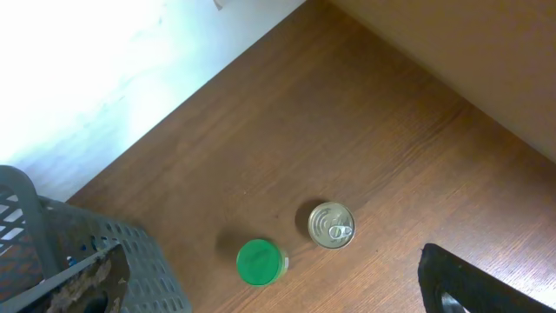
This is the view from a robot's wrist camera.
### Give your best guess for how wide the tin can at (330, 225) is. Use centimeters. Round it. Leave out the unit.
7

### distance the tin can at (330, 225) and the green-lidded jar at (261, 263)
Use centimeters. Round it. Leave out the unit.
13

